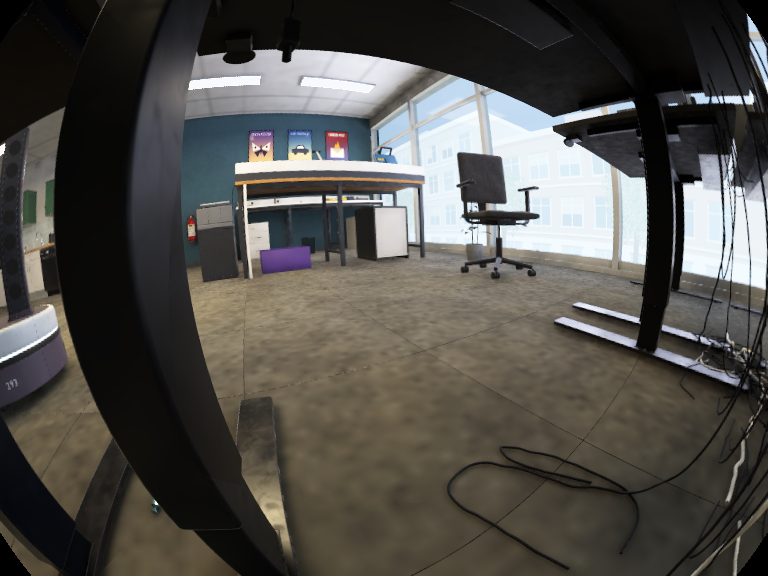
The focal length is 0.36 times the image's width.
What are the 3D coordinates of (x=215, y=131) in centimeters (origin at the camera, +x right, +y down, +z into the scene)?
(-307.6, -285.7, 377.8)

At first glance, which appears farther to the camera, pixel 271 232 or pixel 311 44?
pixel 271 232

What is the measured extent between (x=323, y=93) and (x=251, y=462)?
499.7cm

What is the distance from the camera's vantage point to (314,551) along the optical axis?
21.1 cm

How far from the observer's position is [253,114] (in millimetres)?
4030

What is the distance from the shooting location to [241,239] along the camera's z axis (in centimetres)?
219.4

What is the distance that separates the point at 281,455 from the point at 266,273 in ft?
7.718

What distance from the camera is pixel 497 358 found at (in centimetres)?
68.4

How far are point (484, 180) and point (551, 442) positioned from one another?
2.096 meters

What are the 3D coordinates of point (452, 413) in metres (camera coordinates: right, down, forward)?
(0.133, 0.243, 0.483)

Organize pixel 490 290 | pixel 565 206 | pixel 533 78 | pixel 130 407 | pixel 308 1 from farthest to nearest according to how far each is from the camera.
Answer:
1. pixel 565 206
2. pixel 490 290
3. pixel 533 78
4. pixel 308 1
5. pixel 130 407

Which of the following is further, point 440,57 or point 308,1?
point 440,57

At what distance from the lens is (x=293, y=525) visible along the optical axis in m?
0.246

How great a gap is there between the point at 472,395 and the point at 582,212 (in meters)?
18.718

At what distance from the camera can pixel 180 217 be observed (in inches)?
5.69

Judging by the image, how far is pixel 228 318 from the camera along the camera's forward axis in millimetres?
1130

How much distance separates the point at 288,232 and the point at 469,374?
480.3 cm

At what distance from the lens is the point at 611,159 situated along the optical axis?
3.461 ft

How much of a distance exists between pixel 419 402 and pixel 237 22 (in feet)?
2.877

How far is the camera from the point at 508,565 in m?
0.170

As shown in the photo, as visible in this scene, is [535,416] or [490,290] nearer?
[535,416]

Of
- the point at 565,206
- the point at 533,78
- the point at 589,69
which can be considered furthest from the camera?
the point at 565,206

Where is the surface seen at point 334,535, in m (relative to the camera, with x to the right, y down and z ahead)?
(-0.061, 0.306, 0.237)
